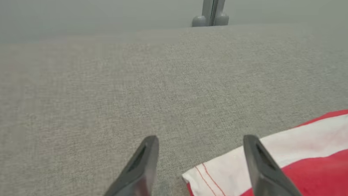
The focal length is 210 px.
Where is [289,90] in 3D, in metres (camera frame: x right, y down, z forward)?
(0.124, -0.010, 0.216)

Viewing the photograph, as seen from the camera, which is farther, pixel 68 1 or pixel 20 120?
pixel 68 1

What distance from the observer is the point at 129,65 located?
0.797ft

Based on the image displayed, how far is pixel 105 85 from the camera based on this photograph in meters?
0.22

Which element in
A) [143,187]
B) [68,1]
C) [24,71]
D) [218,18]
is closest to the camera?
[143,187]

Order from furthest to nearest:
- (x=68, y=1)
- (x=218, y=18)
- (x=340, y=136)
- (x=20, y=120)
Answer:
(x=218, y=18)
(x=68, y=1)
(x=20, y=120)
(x=340, y=136)

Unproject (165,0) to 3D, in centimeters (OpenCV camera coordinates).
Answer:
(-1.7, -24.1, 56.8)

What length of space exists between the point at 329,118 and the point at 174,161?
0.14 metres

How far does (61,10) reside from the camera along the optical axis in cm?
53.5

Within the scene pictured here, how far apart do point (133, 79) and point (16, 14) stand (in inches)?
17.63

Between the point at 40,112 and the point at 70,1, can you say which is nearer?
the point at 40,112

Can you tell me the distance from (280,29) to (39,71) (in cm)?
32.6

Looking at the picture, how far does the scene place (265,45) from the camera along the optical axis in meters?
0.28

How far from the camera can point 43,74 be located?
0.762 ft

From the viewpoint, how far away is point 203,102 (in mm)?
201

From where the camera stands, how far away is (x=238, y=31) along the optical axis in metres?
0.31

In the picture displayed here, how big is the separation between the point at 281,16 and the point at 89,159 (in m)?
0.73

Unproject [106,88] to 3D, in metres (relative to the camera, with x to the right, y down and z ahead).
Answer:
(-0.062, -0.008, 0.215)

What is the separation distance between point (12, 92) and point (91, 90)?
0.226 feet

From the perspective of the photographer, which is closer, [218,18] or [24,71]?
[24,71]

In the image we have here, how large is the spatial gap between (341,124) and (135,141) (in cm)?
17.0

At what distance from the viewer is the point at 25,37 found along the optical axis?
0.56 meters

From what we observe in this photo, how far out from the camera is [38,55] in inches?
10.17
